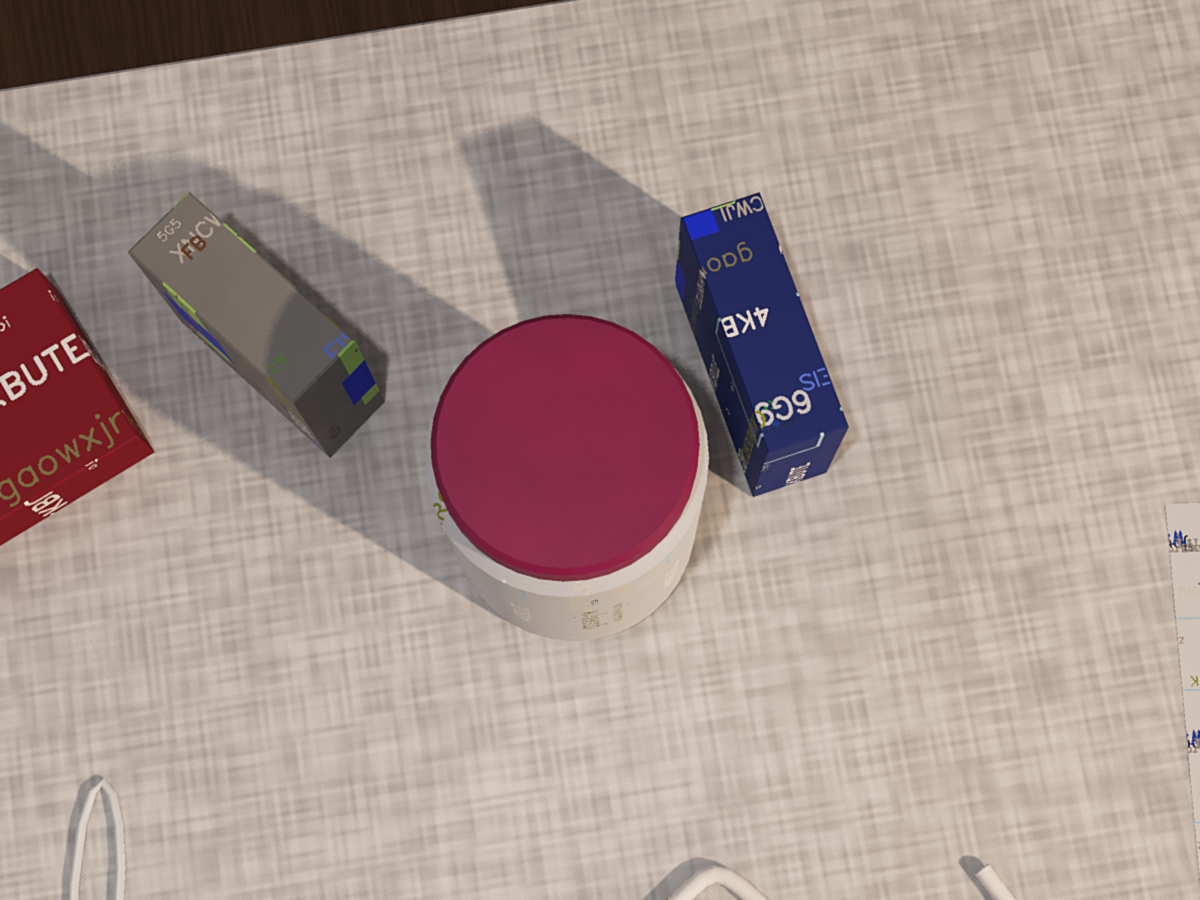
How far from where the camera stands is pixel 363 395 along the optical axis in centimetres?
66.3

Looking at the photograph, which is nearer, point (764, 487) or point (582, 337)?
point (582, 337)

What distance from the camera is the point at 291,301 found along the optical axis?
0.616 metres

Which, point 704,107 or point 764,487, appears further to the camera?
point 704,107

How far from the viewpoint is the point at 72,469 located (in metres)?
0.660

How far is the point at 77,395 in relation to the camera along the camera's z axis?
0.666 metres

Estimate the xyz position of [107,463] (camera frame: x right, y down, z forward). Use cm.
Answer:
(-18.0, 0.5, 66.8)

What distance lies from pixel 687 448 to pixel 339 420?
0.163m

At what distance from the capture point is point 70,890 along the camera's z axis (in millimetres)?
647

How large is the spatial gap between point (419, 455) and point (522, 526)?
14.6 centimetres

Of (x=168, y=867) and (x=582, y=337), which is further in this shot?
(x=168, y=867)

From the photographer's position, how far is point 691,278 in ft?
2.142

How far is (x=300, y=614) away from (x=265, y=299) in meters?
0.125

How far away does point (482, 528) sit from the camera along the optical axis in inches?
21.58

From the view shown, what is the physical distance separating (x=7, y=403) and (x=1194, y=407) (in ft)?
1.444

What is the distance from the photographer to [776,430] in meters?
0.613

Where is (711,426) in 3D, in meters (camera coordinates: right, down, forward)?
(0.042, -0.009, 0.687)
